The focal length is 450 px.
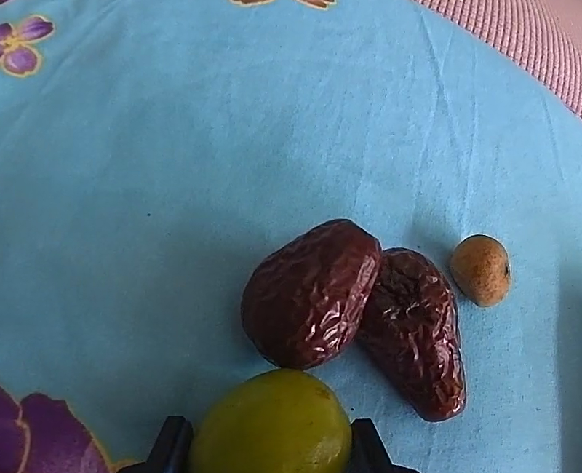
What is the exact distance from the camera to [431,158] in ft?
0.616

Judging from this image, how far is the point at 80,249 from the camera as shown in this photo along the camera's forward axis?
123 mm

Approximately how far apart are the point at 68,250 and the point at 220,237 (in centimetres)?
4.8

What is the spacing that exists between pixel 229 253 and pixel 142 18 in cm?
12.1

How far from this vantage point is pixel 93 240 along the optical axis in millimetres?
126

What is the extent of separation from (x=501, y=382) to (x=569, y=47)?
1.187 ft

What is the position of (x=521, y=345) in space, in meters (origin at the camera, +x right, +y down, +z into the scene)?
(0.094, 0.040, 0.159)

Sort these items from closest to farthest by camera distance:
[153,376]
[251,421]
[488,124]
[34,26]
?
1. [251,421]
2. [153,376]
3. [34,26]
4. [488,124]

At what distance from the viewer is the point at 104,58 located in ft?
0.525

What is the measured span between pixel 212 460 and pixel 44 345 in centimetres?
5.8

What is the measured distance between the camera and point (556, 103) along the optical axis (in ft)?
0.864

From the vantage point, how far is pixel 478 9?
0.323 metres

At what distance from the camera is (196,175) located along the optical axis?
0.148 metres

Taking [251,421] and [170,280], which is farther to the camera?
[170,280]

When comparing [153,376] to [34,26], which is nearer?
[153,376]

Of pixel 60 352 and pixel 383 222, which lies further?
pixel 383 222

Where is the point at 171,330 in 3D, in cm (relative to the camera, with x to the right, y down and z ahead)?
(-3.4, 2.6, 12.1)

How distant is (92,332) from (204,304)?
0.034 m

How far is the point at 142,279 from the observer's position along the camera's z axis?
0.126 m

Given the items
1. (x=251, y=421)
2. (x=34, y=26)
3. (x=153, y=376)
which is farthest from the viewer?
(x=34, y=26)

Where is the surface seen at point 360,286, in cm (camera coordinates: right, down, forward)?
(1.8, 1.3, 11.4)

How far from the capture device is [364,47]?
0.694 feet
